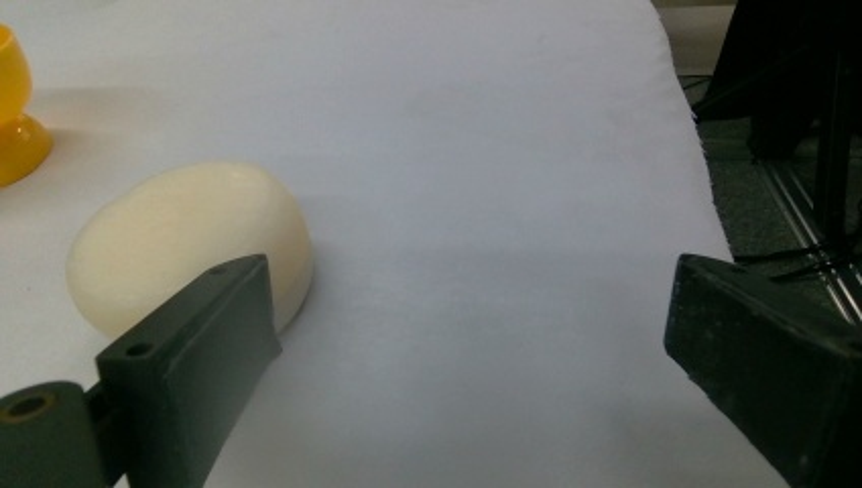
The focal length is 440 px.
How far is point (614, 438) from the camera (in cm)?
11.4
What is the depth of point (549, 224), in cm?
16.7
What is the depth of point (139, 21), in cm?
36.4
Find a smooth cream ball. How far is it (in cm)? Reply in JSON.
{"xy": [208, 214], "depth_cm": 13.3}
